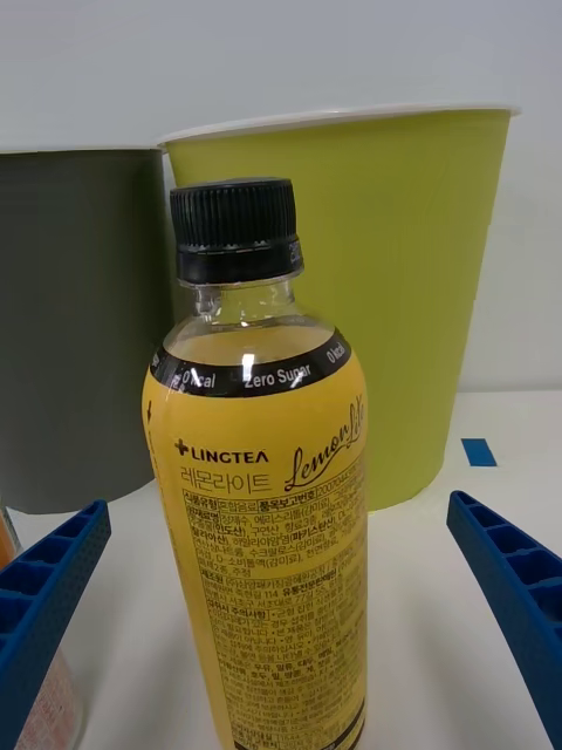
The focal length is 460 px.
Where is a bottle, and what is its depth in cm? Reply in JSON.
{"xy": [256, 434], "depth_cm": 10.2}
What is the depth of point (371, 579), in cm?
25.3
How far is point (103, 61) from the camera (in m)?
0.358
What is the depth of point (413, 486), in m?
0.306
